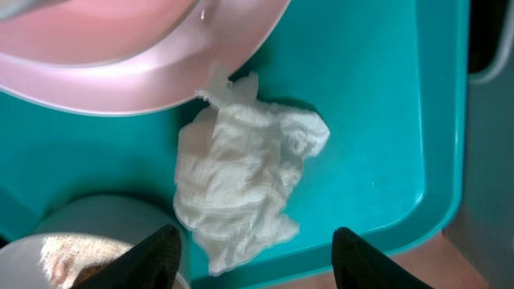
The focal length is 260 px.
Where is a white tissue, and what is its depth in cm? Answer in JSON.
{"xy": [249, 140], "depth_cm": 10.9}
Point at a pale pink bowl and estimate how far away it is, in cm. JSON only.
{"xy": [81, 32], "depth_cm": 11.5}
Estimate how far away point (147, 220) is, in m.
0.163
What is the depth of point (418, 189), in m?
0.188
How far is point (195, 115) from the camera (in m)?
0.152
